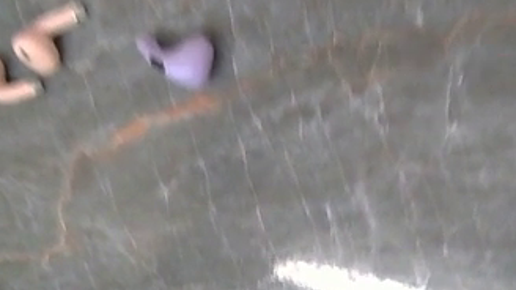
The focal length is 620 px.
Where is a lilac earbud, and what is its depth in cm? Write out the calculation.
Position in the image: (186, 63)
Endpoints: (148, 62), (213, 62)
Size in the image = 213 − 148 = 65 px
True size ≈ 2.1 cm
Depth = focal length × true size ÷ size in the image = 620 × 2.1 ÷ 65 = 20.0 cm
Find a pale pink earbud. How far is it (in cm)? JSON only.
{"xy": [36, 51], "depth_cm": 22.3}
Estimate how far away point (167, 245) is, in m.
0.230
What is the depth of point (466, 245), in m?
0.177
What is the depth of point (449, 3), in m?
0.162
